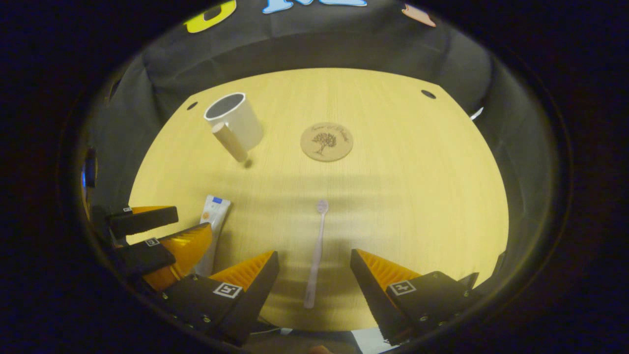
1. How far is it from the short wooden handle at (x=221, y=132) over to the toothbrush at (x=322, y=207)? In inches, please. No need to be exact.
about 7 inches
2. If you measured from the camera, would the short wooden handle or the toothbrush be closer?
the short wooden handle
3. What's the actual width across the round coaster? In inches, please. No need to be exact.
about 4 inches
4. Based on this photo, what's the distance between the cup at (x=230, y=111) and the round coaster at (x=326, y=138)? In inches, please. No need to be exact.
about 7 inches
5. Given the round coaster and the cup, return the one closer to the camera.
the cup
